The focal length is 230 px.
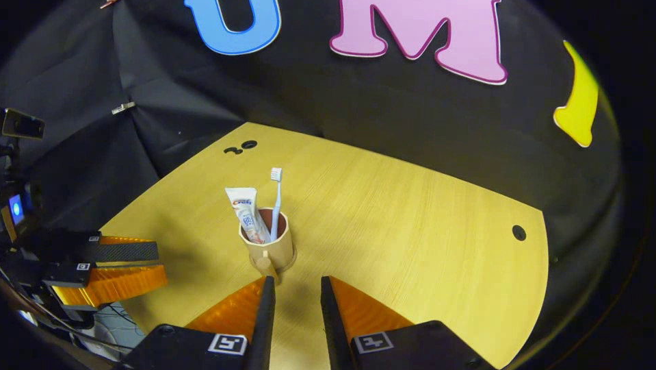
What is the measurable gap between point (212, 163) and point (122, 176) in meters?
0.557

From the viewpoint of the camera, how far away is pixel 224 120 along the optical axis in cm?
75.7

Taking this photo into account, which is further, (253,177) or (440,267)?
(253,177)

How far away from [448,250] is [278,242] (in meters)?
0.323

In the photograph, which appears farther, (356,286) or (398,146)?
(398,146)

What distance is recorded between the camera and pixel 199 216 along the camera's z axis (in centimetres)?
45.8

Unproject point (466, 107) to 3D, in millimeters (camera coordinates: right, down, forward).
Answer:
(294, -176, 361)

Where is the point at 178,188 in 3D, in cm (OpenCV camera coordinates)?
(-43.1, 1.3, 53.1)

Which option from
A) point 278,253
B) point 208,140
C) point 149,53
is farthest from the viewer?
point 208,140

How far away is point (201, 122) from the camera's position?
0.748 meters

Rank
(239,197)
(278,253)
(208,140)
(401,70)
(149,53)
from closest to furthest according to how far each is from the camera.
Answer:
1. (239,197)
2. (278,253)
3. (401,70)
4. (149,53)
5. (208,140)

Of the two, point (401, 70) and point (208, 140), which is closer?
point (401, 70)

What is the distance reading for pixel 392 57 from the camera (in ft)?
1.136

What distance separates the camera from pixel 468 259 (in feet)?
1.143

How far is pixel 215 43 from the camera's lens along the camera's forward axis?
0.420 metres

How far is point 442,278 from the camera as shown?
1.075 feet

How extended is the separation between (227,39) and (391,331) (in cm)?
65.9

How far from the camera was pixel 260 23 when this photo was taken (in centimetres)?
34.7

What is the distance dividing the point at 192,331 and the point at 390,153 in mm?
603

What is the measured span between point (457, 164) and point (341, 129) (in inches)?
13.15

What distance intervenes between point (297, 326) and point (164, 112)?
36.87 inches

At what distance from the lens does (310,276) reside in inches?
13.96

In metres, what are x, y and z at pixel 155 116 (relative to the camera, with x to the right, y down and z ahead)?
(-0.704, -0.332, 0.667)
